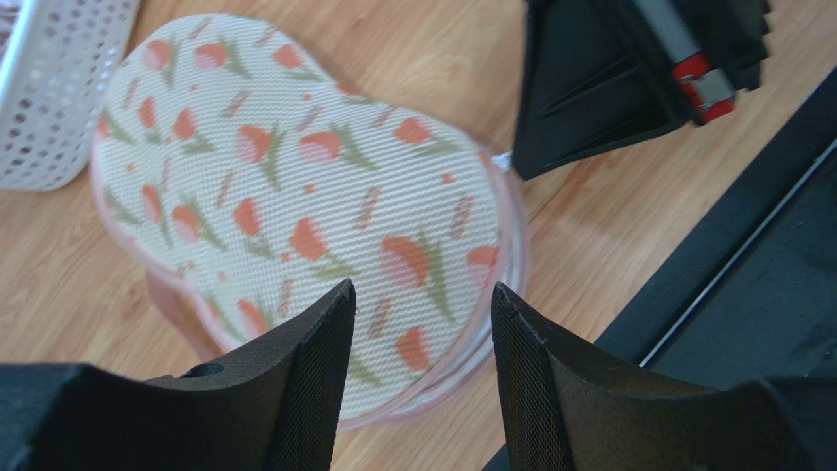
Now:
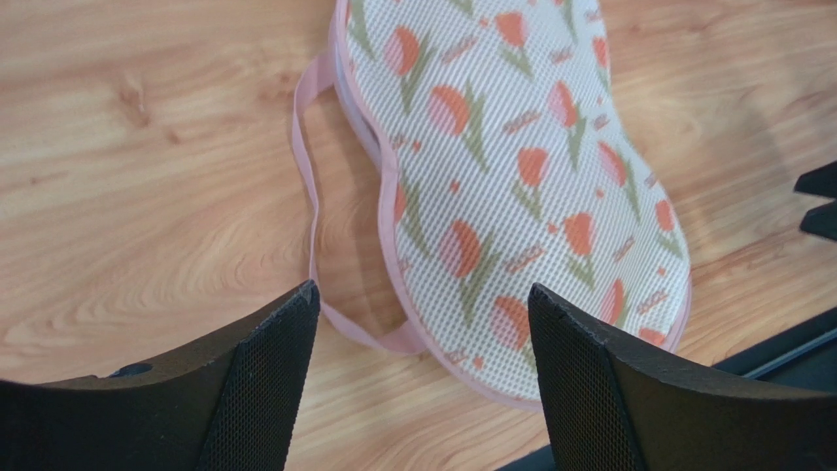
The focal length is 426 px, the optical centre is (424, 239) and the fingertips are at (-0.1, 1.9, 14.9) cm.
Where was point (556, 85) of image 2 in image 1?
[240, 132]
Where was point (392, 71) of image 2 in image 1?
[152, 221]
